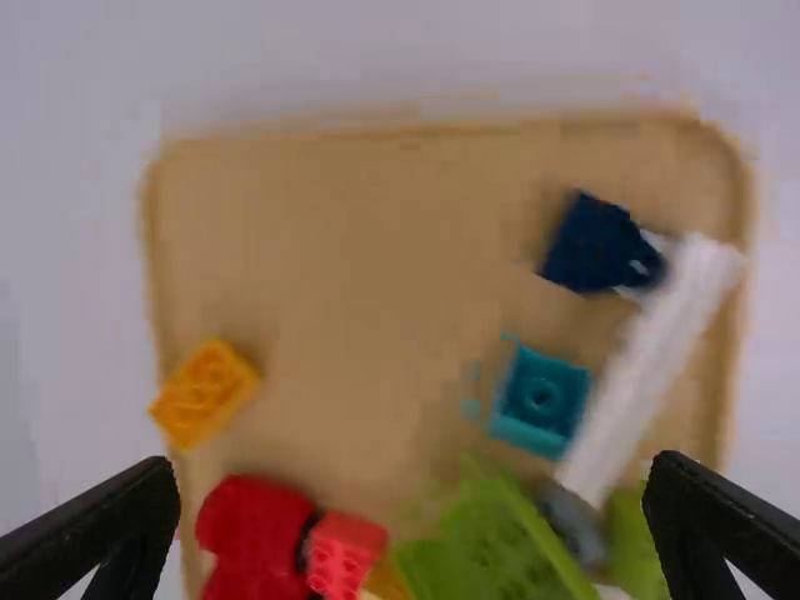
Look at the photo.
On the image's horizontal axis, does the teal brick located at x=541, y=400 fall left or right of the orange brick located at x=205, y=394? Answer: right
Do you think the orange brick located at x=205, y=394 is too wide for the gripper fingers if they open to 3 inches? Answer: no
